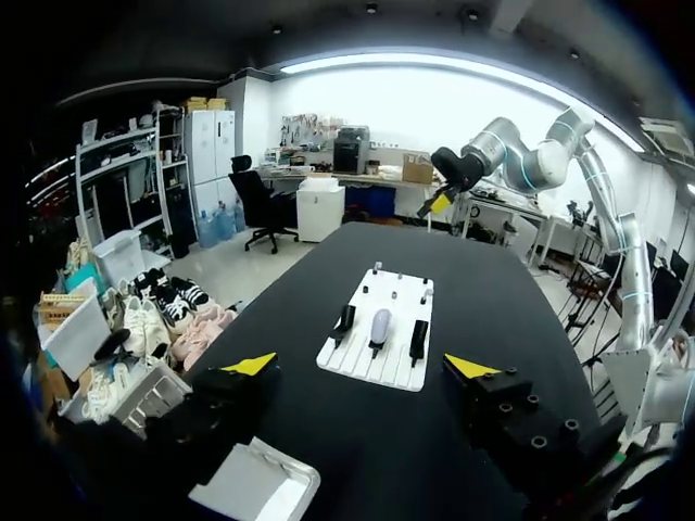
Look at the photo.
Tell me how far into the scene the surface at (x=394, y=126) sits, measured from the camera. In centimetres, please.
That's 267.3 centimetres.
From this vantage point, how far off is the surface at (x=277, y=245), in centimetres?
It's 252.6 centimetres away.
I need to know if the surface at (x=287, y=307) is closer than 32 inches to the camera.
yes
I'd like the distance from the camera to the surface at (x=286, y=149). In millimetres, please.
Roughly 3210 millimetres from the viewpoint.
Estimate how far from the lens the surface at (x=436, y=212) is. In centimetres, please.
Roughly 42.4 centimetres from the viewpoint.
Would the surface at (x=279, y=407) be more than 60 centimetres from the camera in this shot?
no
